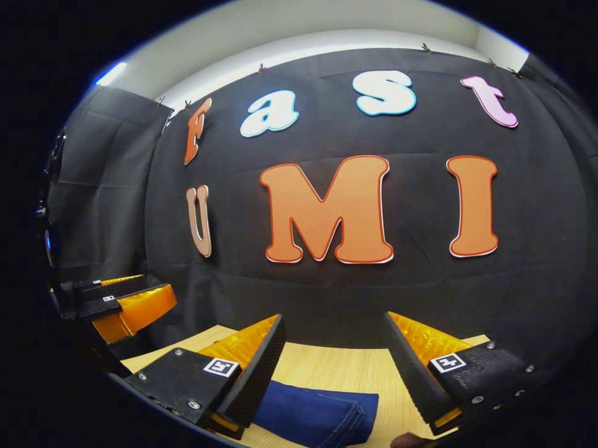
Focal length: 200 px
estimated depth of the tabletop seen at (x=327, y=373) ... 42.9 cm
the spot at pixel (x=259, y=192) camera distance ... 60.5 cm
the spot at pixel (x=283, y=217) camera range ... 56.6 cm
